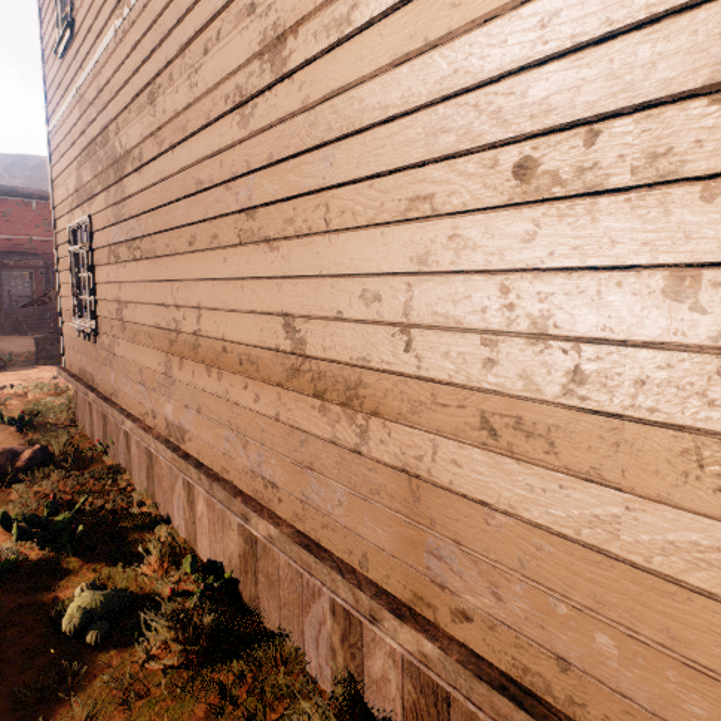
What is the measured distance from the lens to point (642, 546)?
1.43 meters

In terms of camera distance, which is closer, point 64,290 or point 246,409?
point 246,409

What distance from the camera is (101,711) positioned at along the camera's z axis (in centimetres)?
290

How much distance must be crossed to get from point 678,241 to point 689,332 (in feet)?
0.77

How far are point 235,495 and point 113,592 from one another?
1360mm

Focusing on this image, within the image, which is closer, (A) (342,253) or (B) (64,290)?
(A) (342,253)

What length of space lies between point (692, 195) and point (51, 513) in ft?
18.6

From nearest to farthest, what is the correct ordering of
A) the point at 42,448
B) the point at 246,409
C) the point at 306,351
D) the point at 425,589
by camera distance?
the point at 425,589, the point at 306,351, the point at 246,409, the point at 42,448

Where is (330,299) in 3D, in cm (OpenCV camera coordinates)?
(-15, -31, 235)

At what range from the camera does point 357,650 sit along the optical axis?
2754 mm

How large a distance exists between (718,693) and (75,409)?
10.1 metres

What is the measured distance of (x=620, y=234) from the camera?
1334 mm

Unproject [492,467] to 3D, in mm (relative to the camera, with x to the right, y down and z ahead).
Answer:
(475, 377, 1780)

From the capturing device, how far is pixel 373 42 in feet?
6.28

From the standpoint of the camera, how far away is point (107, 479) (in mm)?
5884

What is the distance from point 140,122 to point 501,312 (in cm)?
405

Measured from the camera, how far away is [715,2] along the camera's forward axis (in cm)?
110

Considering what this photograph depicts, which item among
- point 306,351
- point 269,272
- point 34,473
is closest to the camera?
point 306,351

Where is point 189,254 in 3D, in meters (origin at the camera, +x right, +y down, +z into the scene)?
(-1.35, -0.84, 3.64)

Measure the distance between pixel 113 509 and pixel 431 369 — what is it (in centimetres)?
479

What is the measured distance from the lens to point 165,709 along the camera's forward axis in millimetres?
2909

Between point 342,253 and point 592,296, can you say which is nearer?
point 592,296

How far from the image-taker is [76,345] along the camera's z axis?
7.27 m
